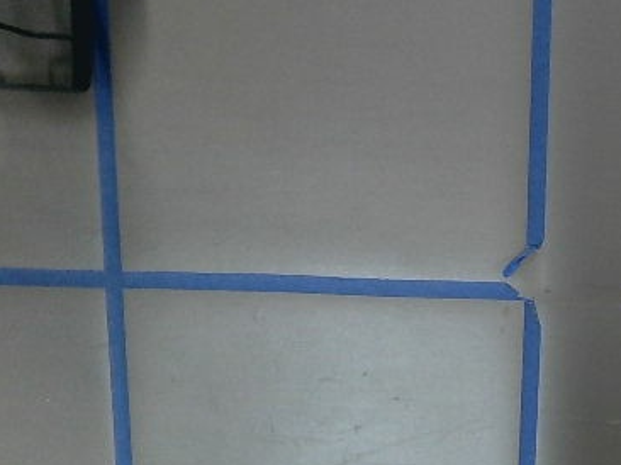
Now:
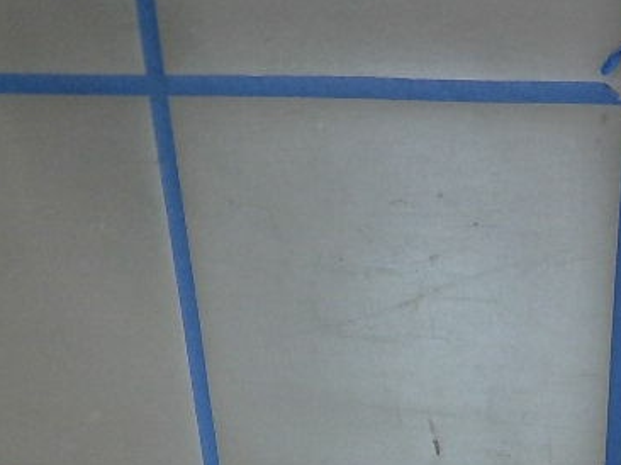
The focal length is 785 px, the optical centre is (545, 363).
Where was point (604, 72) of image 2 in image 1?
[506, 274]
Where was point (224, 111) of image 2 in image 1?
[174, 302]
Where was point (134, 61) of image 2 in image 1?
[95, 260]
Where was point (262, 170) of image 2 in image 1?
[204, 352]
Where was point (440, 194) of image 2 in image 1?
[365, 373]
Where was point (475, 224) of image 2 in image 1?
[396, 399]
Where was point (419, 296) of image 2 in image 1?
[344, 462]
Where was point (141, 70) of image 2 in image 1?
[100, 267]
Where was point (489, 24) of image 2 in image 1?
[410, 236]
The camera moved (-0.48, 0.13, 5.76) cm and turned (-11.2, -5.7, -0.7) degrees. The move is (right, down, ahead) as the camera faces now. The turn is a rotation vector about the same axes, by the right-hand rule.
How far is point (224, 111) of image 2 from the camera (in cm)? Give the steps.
In image 1: (174, 302)
Lens distortion: small
With the camera's turn undone = (174, 302) rotated by (11.2, 5.7, 0.7) degrees = (256, 145)
Shift in y = 145 − 111 = 34 px
Pixels from centre = 145 − 363 = -218 px
Depth = (focal length × move down − pixels from centre × move ahead) ÷ shift = (785 × 0.13 − (-218) × 5.76) ÷ 34 = (102.05 − (-1255.68)) ÷ 34 = 1357.73 ÷ 34 = 39.9 cm
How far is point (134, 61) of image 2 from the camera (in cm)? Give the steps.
In image 1: (95, 260)
Lens distortion: small
With the camera's turn undone = (95, 260) rotated by (11.2, 5.7, 0.7) degrees = (178, 102)
Shift in x = 178 − 134 = 44 px
Pixels from centre = 178 − 545 = -367 px
Depth = (focal length × move right − pixels from centre × move ahead) ÷ shift = (785 × (-0.48) − (-367) × 5.76) ÷ 44 = (-376.8 − (-2113.92)) ÷ 44 = 1737.12 ÷ 44 = 39.5 cm
